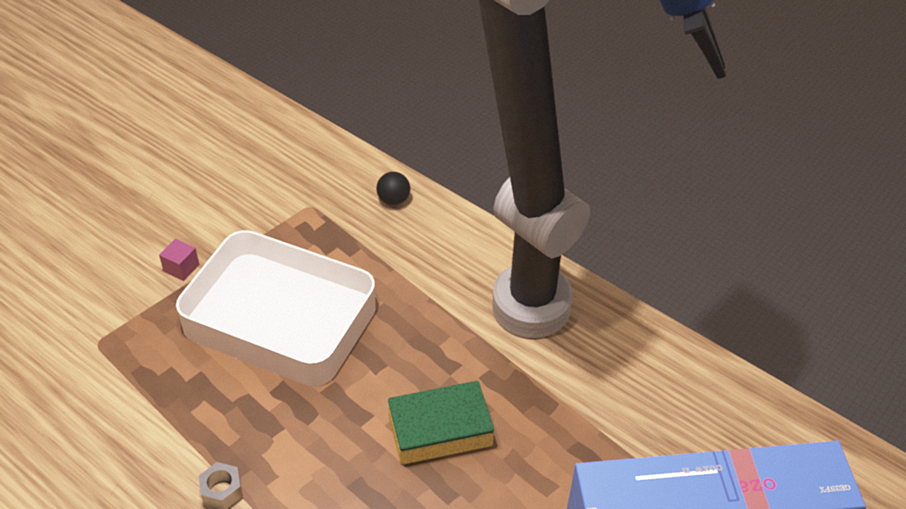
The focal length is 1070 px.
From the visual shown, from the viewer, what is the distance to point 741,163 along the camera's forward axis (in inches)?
96.50

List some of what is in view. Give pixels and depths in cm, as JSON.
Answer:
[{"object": "tray", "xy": [278, 307], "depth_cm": 122.3}, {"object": "ball", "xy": [393, 188], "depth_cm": 131.1}]

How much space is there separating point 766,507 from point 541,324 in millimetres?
465

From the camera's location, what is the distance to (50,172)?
1373 mm

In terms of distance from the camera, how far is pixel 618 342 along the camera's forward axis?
1201 mm

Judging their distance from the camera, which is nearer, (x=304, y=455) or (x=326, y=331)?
(x=304, y=455)

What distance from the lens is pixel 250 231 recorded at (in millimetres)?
1248

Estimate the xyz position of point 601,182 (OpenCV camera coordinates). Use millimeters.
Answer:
(334, -162, 2401)

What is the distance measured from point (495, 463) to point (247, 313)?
1.107 ft

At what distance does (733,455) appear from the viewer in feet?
2.537

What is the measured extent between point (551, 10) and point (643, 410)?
1890mm

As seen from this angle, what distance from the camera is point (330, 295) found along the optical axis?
4.053 feet

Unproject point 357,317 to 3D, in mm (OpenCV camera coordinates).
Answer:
(-105, 70, 1171)

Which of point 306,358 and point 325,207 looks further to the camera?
point 325,207

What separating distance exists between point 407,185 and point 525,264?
0.243m

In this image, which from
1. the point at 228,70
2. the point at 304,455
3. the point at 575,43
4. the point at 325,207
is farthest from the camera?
the point at 575,43

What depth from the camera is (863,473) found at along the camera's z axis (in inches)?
43.01

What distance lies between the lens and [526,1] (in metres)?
0.815
